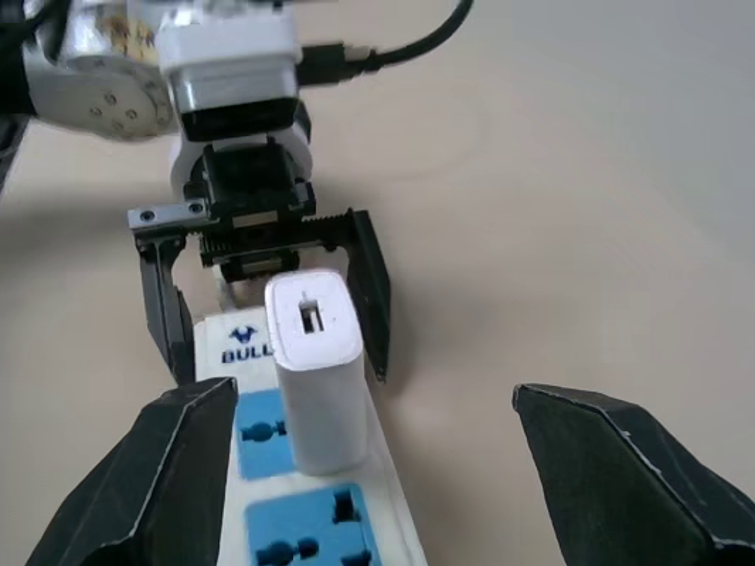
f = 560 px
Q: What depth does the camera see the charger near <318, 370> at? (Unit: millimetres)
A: 137 millimetres
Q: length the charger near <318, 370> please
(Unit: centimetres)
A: 5.8 centimetres
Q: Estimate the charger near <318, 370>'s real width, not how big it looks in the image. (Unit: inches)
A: 0.9 inches
